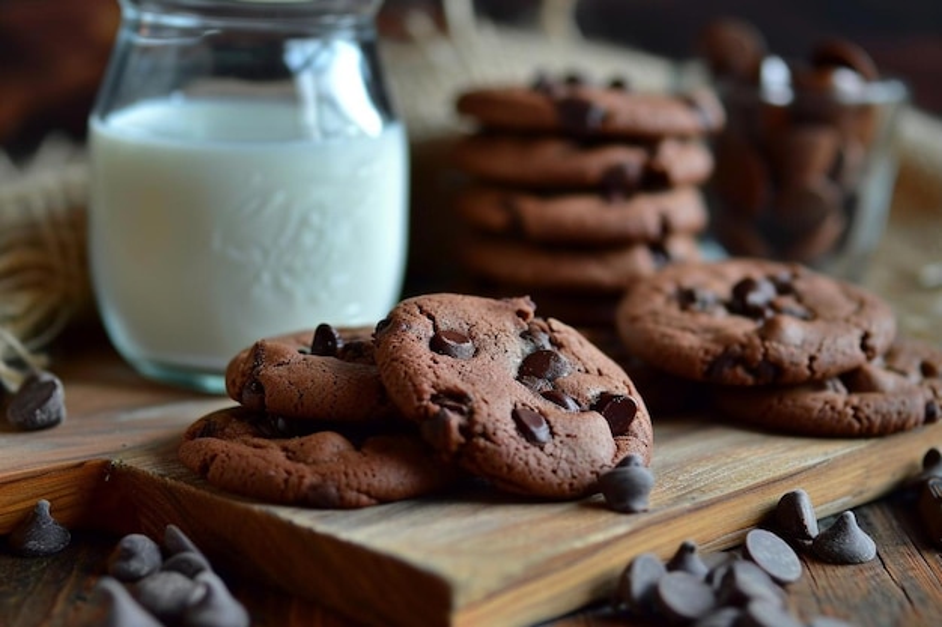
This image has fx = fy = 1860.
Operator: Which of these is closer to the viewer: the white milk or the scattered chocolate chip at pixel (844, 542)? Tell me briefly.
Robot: The scattered chocolate chip is nearer the lens.
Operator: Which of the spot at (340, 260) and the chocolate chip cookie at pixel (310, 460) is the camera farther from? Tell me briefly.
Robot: The spot at (340, 260) is further.
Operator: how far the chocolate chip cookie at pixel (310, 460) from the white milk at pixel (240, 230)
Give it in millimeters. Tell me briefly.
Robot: They're about 102 millimetres apart.
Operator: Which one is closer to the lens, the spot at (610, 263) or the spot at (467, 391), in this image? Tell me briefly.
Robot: It's the spot at (467, 391).
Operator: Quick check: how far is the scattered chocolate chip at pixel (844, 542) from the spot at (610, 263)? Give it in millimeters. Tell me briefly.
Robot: ~139 millimetres
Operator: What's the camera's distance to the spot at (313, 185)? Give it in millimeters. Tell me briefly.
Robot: 473 millimetres, roughly.
